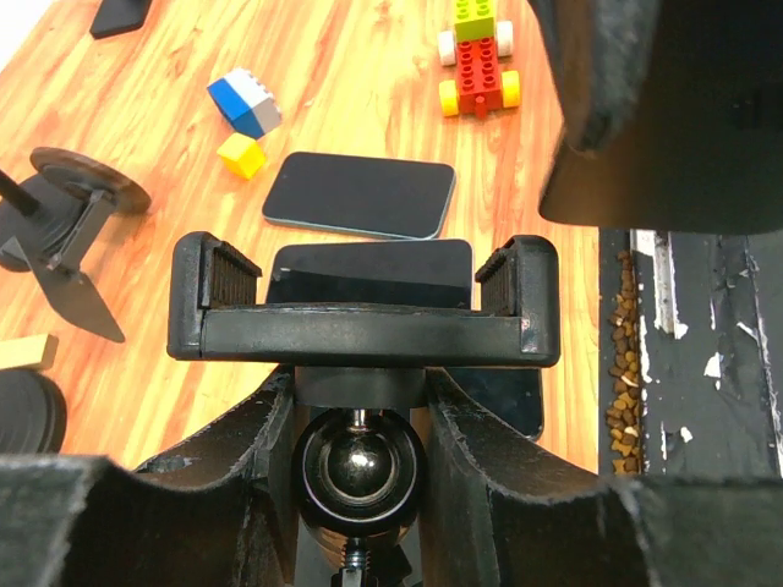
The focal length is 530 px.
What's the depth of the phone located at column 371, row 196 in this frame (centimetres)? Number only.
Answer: 40.9
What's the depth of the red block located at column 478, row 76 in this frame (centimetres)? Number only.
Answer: 41.4
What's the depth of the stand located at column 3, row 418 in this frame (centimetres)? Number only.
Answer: 37.1
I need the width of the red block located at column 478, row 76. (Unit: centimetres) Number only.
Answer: 3.4
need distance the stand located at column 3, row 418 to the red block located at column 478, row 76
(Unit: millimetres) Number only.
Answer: 435
